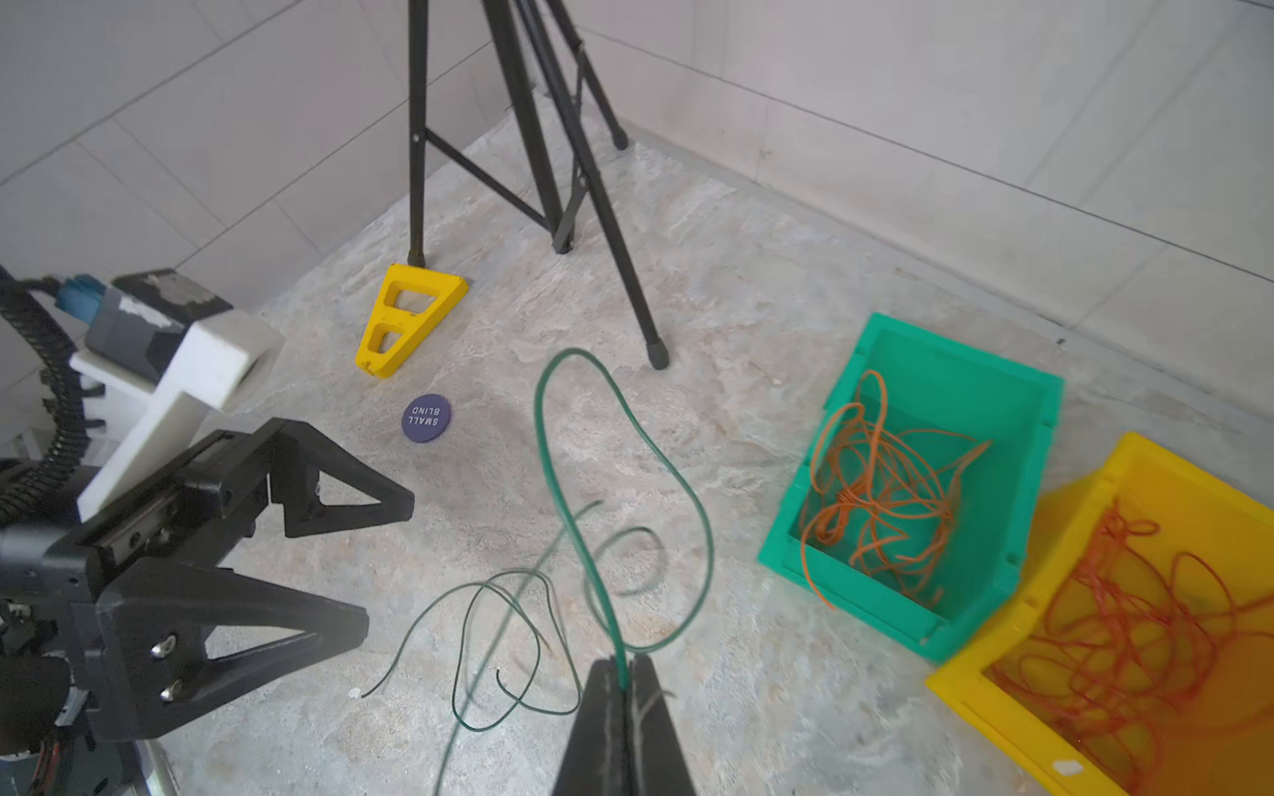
Operator: Exceeds 3 cm in width: the purple disc? Reply YES or NO.
Robot: YES.
Operator: Can you tell me which is farther away, the purple disc or the green bin seen at [967, 359]?
Robot: purple disc
Operator: Can you tell how far the yellow triangular wedge is from the camera (centimeters)?
Robot: 48.3
Operator: Say the depth of the yellow bin seen at [1136, 469]. In centimeters, please.
Robot: 27.0
